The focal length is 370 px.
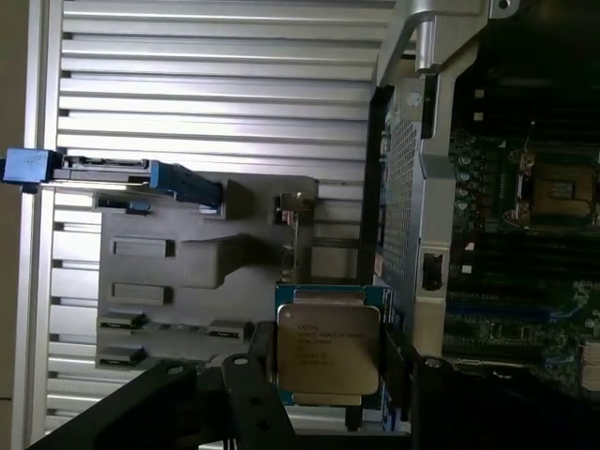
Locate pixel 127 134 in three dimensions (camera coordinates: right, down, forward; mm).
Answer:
(-177, -97, 376)

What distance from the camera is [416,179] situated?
0.684ft

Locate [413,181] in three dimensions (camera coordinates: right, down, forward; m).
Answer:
(0.067, -0.028, 0.215)

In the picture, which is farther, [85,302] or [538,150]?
[85,302]

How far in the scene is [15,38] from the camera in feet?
4.074

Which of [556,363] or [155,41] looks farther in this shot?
[155,41]

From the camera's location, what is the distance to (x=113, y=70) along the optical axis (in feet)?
1.228

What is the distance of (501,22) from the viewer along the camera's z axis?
0.651 ft

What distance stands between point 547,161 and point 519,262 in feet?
0.317

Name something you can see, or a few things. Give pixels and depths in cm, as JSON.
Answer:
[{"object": "cpu", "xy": [328, 349], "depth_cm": 13.7}]

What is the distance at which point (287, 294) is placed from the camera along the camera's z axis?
0.151 metres

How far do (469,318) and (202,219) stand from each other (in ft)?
0.897

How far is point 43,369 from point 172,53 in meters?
0.354

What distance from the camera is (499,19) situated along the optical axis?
196mm

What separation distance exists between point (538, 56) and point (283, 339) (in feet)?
1.000

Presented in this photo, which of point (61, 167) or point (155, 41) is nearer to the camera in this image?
point (61, 167)

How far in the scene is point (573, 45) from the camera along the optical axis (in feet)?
0.870

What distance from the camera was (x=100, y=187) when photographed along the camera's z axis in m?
0.222
